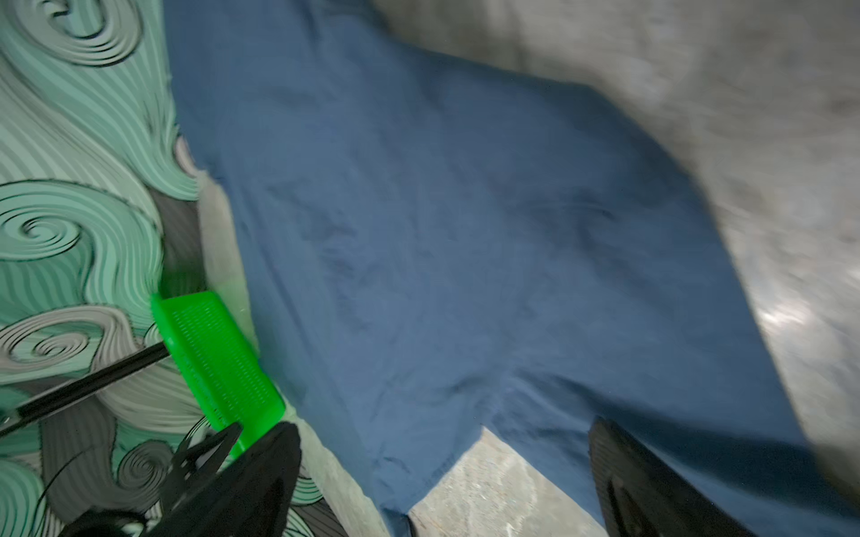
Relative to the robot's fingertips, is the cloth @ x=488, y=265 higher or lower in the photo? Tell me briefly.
The cloth @ x=488, y=265 is higher in the photo.

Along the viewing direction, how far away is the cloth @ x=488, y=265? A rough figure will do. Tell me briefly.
Depth: 19 cm.

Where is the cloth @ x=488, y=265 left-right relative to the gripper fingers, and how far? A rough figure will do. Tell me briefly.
3 cm to the right, roughly.

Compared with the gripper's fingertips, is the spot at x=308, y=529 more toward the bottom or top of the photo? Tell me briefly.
The spot at x=308, y=529 is closer to the bottom edge than the gripper's fingertips.

